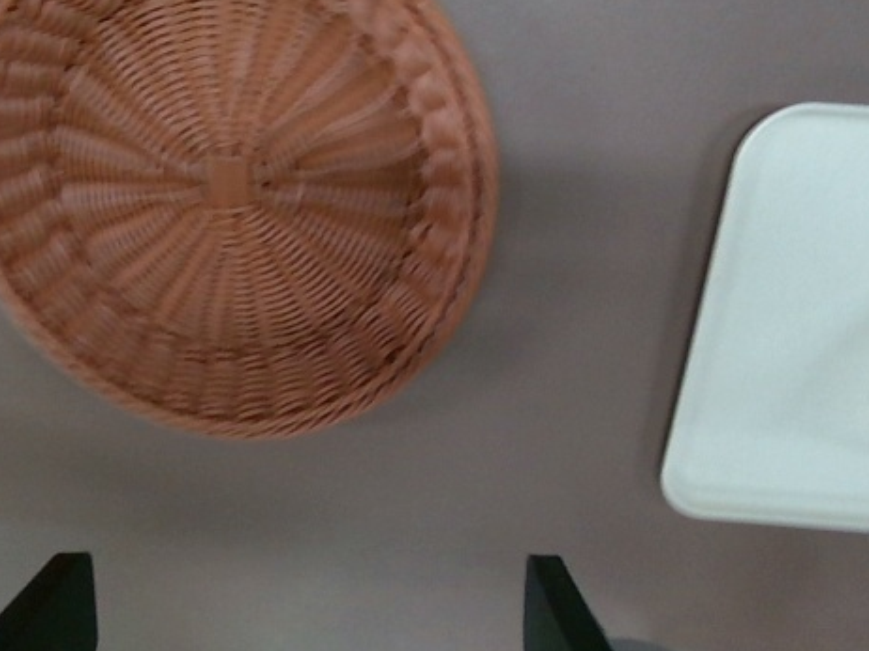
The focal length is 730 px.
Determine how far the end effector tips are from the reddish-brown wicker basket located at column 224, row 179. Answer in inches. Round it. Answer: around 12 in
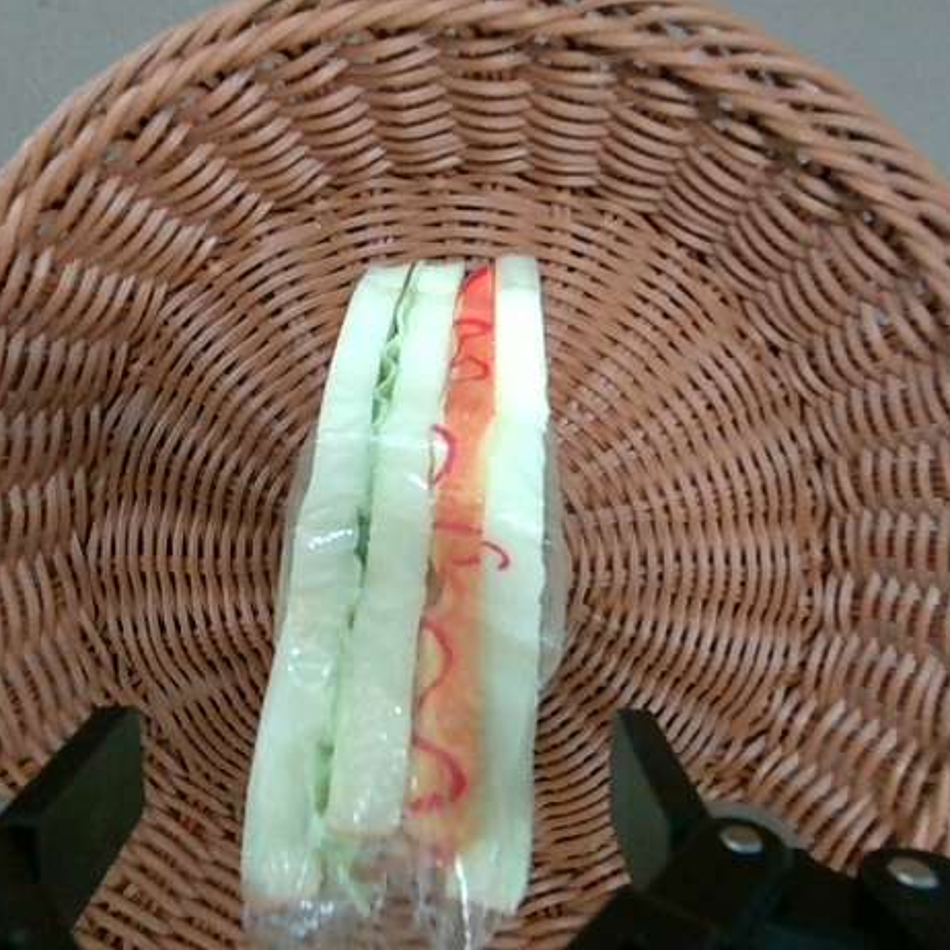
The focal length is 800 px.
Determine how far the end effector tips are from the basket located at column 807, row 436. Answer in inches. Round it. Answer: around 6 in
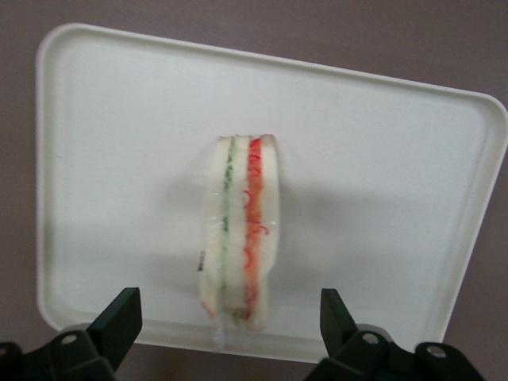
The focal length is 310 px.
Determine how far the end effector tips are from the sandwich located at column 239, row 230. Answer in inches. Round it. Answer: around 2 in
